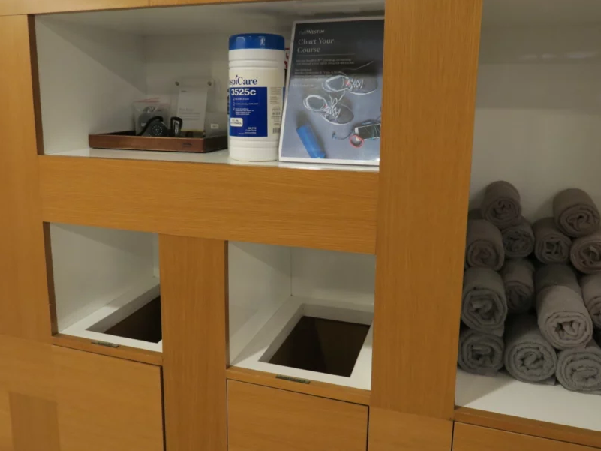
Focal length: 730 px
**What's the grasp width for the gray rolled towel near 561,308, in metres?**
0.087 metres

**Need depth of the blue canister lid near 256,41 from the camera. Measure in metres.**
1.392 metres

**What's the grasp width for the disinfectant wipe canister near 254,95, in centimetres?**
10.5 centimetres

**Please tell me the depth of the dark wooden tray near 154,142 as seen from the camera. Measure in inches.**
64.1 inches

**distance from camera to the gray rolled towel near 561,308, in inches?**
52.2 inches

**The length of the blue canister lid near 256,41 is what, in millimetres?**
106 millimetres

